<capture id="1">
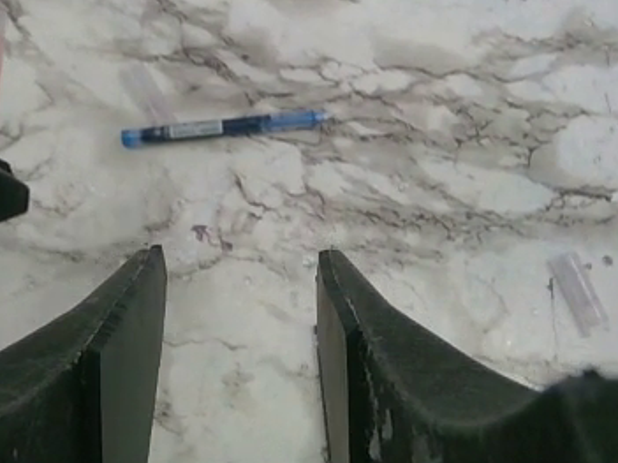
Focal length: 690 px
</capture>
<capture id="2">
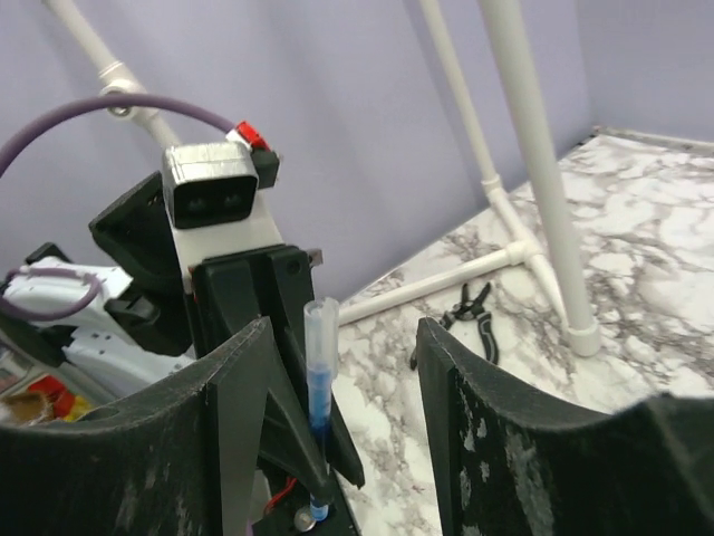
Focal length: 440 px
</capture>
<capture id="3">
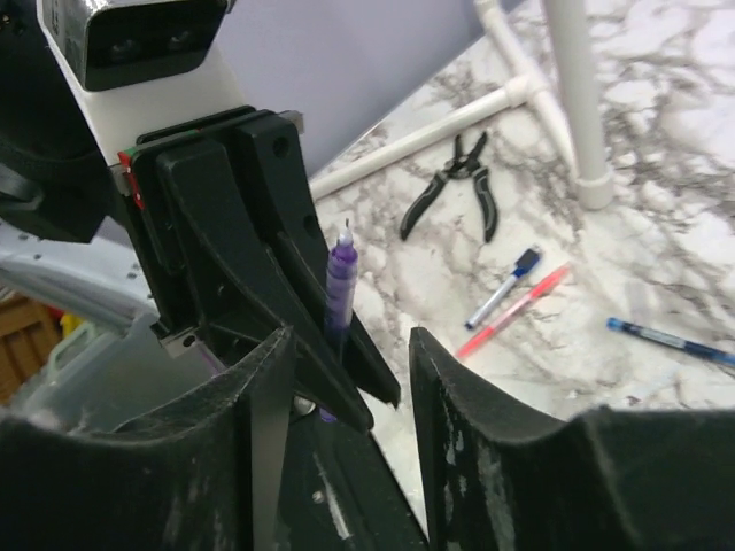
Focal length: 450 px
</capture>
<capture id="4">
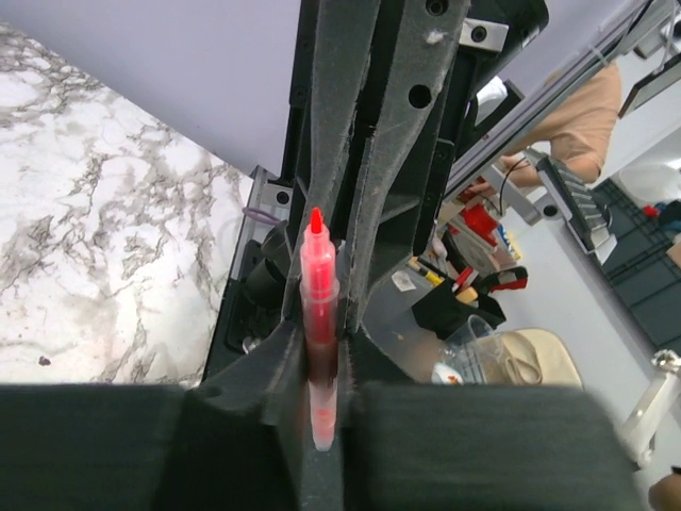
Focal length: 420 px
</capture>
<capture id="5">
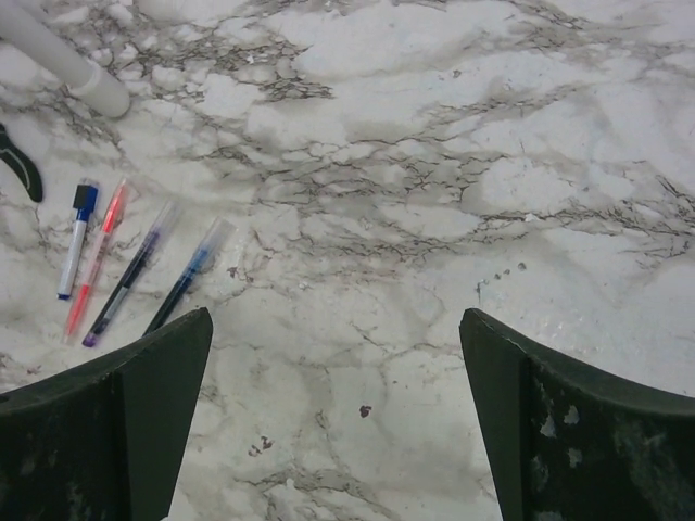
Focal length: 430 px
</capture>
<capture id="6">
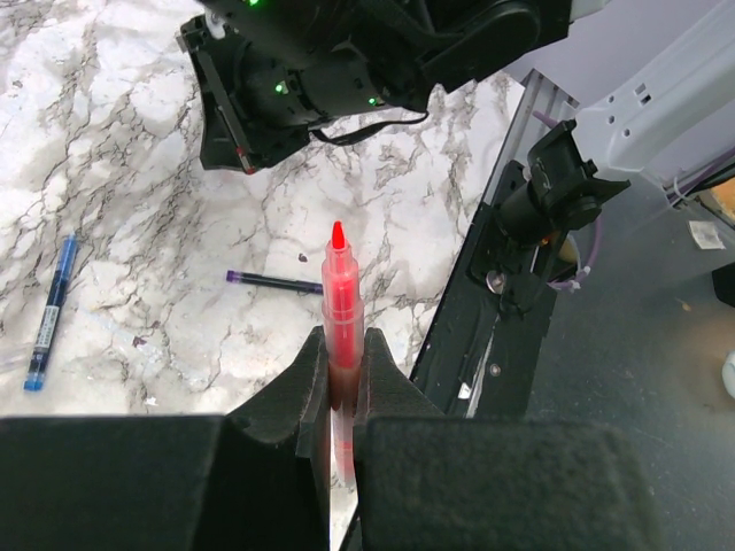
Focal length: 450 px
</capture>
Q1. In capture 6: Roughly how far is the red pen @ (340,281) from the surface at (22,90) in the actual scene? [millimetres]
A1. approx 428mm

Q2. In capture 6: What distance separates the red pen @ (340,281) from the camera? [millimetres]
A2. It's 95mm away.

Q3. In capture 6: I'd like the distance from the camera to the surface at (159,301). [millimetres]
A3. About 351mm from the camera.

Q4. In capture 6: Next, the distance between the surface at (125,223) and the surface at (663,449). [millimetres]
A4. Close to 597mm.

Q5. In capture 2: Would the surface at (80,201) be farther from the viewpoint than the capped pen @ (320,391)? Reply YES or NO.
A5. YES

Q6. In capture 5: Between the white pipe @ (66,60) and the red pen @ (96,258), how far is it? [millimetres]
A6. About 160mm, straight-line.

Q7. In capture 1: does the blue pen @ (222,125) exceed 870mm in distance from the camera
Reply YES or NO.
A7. NO

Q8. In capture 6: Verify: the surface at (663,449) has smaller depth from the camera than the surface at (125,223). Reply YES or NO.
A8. NO

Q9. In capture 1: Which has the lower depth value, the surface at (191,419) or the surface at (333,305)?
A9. The surface at (333,305) is nearer the lens.

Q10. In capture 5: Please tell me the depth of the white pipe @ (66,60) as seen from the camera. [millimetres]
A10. 329mm from the camera.

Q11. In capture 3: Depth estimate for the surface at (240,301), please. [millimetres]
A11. 194mm from the camera.

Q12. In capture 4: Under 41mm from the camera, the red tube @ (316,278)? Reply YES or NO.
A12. NO

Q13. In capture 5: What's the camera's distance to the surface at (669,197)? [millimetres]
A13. 300mm, roughly.

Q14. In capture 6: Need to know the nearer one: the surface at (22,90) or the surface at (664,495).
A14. The surface at (22,90) is nearer.

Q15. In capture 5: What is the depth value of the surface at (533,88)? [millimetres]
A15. I'd say 333mm.

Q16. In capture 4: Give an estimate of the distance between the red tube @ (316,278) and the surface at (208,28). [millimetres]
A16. Straight line: 666mm.

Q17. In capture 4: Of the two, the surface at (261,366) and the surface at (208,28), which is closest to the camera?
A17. The surface at (261,366) is closer.

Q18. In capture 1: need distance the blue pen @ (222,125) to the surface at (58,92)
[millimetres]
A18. Around 102mm, point to point.

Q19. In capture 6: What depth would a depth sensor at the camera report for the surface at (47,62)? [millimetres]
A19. I'd say 389mm.

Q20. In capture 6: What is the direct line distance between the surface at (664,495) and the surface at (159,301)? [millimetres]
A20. Looks like 543mm.

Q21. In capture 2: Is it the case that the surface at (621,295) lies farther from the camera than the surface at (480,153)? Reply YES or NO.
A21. NO

